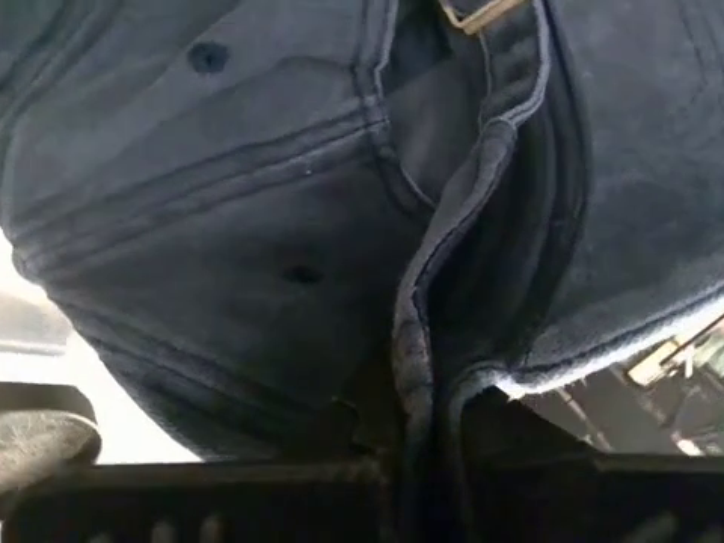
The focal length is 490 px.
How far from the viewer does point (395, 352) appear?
91 mm

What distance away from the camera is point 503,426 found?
0.218 feet

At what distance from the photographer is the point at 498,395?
0.250 feet

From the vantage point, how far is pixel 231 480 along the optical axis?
3.4cm

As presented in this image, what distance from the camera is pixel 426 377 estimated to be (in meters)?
0.083

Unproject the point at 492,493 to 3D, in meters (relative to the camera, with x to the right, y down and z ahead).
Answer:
(0.015, 0.026, 0.057)

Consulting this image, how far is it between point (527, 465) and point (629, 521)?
0.065 ft

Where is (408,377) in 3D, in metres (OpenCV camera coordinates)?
(0.008, 0.018, 0.083)

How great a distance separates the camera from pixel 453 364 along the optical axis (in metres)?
0.089

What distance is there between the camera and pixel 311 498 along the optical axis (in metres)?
0.034

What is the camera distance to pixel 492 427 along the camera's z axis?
0.216ft

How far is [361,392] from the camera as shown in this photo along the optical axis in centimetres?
7.6

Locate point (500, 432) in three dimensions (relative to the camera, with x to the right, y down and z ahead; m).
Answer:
(0.018, 0.021, 0.065)
